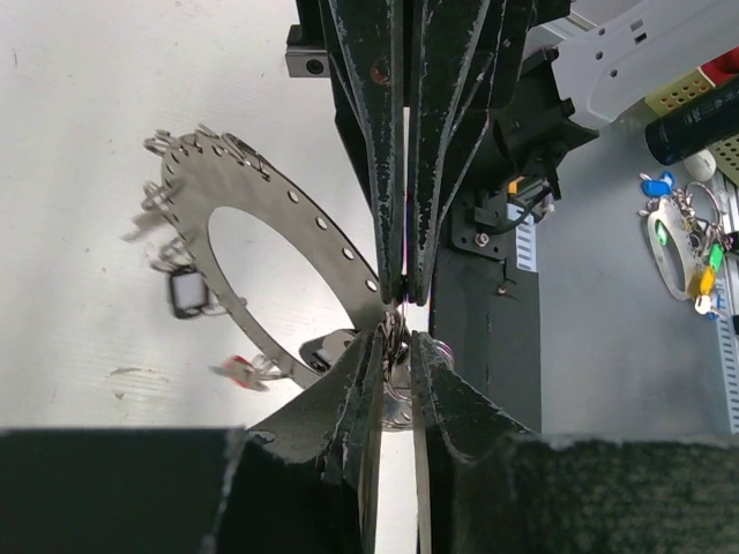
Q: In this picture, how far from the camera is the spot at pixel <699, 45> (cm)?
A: Close to 33.1 cm.
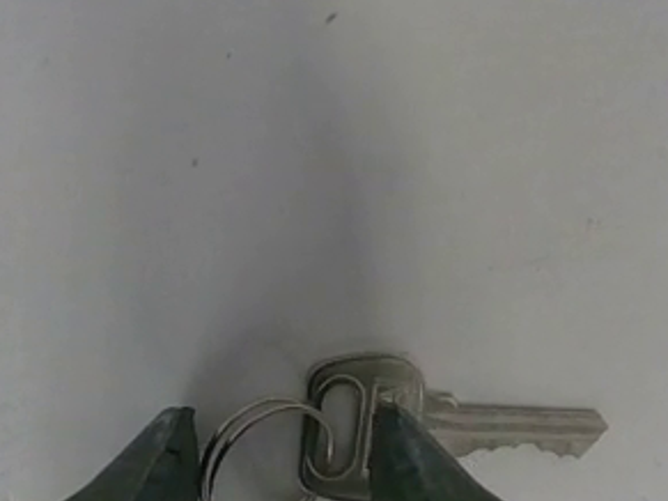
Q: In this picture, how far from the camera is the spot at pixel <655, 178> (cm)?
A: Close to 16.6 cm.
